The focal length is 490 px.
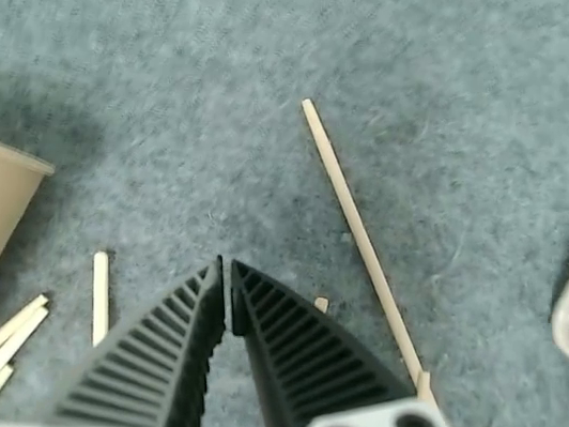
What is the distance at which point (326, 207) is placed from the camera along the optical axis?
0.21m

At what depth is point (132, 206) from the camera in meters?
0.20

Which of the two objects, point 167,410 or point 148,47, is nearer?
point 167,410

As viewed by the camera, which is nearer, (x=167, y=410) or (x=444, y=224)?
(x=167, y=410)

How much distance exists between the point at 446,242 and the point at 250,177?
9.2 centimetres

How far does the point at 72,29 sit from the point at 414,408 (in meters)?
0.19

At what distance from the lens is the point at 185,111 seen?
7.95 inches

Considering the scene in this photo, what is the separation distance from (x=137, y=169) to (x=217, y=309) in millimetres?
94

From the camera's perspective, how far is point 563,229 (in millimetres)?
230

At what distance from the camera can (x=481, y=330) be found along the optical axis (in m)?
0.22

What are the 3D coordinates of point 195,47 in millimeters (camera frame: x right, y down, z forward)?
(-38, -70, 205)

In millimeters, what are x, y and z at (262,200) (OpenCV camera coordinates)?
(-9, -5, 206)

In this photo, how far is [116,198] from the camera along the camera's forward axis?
0.642 feet

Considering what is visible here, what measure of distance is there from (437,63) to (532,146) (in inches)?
2.31

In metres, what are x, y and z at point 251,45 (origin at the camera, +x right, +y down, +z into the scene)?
(-0.014, -0.073, 0.210)

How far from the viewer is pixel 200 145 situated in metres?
0.20

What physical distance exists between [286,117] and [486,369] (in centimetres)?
14.1

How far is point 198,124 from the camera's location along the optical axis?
0.665 ft

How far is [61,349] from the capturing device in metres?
0.19

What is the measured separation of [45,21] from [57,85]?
27 mm
